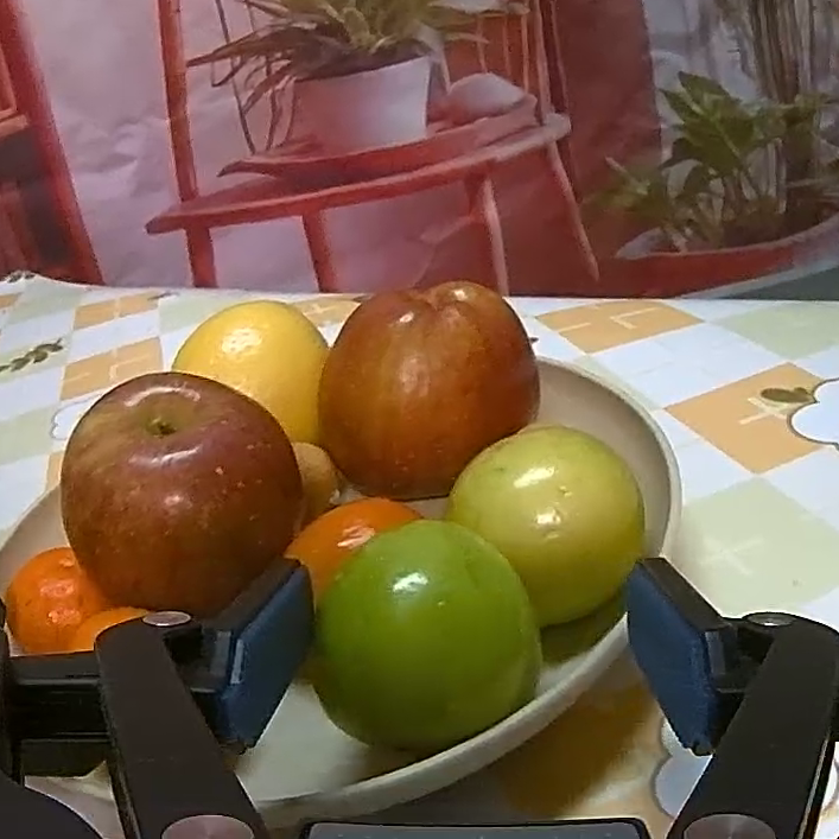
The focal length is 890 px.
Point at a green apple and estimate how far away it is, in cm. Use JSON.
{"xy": [423, 625], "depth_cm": 15.4}
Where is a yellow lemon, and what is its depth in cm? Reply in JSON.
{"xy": [264, 351], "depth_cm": 27.0}
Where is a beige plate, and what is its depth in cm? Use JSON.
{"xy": [310, 769], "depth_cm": 17.7}
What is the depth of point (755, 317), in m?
0.357
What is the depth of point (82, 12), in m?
0.761
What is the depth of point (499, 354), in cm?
25.4
